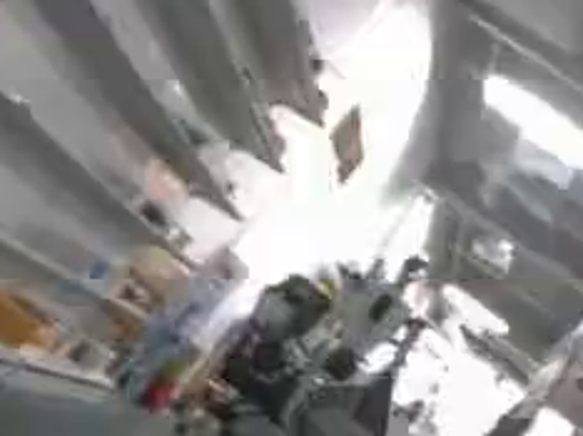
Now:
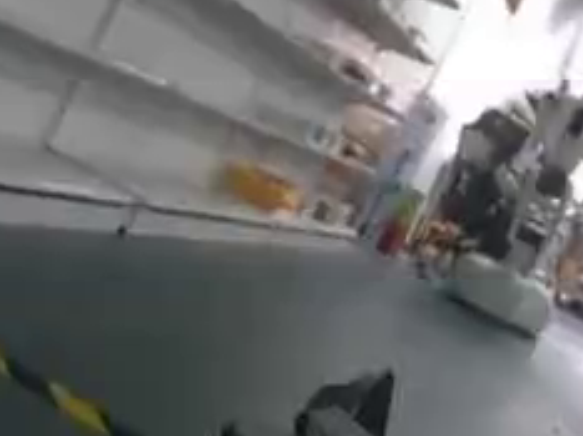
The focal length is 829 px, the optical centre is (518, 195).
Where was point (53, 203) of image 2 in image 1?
out of view
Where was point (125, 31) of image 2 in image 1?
out of view
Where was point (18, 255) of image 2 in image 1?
out of view
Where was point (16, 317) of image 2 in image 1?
out of view
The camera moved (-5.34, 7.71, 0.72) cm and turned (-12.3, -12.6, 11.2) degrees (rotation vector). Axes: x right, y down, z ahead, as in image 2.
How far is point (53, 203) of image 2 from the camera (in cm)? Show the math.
Match in image 1: out of view, so can't triangulate
Depth: about 200.0 cm
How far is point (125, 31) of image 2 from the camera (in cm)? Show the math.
Match in image 1: out of view, so can't triangulate
Depth: about 241.3 cm
